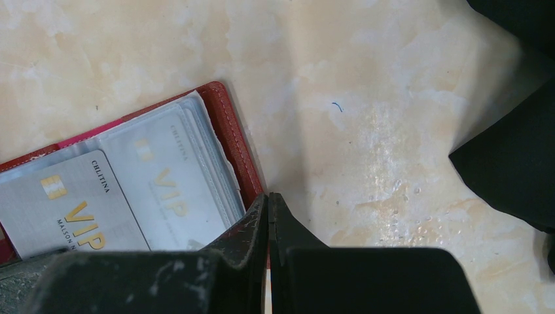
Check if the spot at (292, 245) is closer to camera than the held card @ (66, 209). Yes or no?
Yes.

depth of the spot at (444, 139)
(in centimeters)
13.9 cm.

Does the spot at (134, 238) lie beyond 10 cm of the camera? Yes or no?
Yes.

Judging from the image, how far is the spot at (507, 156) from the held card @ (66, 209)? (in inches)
8.7 in.

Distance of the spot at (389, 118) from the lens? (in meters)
0.140 m.

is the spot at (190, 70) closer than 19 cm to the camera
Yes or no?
Yes.

